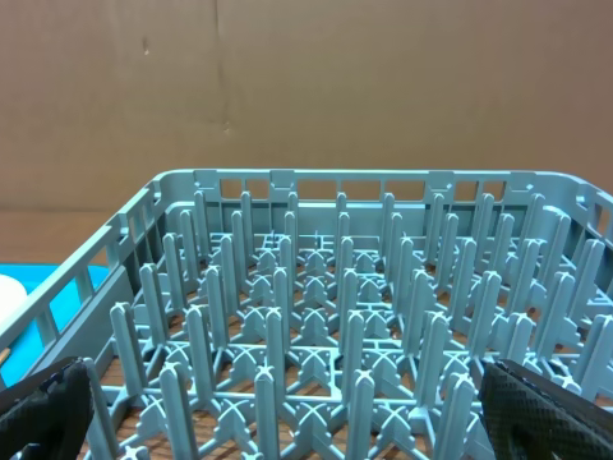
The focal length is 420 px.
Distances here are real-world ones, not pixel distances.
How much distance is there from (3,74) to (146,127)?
21.7cm

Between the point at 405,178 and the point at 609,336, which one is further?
the point at 405,178

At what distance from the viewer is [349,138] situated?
581 mm

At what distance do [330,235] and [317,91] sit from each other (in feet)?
0.65

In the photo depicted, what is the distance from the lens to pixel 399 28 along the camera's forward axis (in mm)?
519

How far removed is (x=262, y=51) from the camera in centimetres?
53.7

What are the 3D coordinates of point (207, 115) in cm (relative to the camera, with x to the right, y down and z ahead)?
(-14.0, -16.1, 57.7)

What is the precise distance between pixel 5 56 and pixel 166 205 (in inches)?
13.35

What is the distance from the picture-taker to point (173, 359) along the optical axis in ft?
1.07

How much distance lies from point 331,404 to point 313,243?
9.73 inches

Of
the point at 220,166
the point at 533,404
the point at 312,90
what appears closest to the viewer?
the point at 533,404

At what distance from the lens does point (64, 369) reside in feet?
0.27

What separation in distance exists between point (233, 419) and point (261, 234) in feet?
0.90

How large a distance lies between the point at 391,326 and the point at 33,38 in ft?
1.95

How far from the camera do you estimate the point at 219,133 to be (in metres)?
0.59

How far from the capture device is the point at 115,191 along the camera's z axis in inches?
24.96

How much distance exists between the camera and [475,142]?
576 millimetres

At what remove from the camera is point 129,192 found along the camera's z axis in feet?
2.08

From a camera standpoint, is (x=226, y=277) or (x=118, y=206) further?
(x=118, y=206)

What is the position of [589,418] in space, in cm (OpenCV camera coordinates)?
(4.5, 3.0, 6.7)

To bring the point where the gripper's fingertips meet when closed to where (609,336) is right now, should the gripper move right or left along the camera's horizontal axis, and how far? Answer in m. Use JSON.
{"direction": "right", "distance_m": 0.202}

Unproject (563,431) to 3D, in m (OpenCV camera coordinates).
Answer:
(0.043, 0.033, 0.070)

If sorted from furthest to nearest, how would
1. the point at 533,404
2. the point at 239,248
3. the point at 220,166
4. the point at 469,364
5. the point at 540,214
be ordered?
the point at 220,166
the point at 540,214
the point at 239,248
the point at 469,364
the point at 533,404

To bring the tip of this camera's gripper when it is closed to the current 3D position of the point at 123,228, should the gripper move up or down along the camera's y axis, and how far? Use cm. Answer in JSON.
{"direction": "up", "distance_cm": 3.6}

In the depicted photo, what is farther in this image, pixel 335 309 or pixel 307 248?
pixel 307 248

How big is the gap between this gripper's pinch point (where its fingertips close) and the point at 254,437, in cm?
21.5

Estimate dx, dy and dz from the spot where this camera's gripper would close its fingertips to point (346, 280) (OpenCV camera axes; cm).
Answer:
(3.7, 0.6, 24.2)
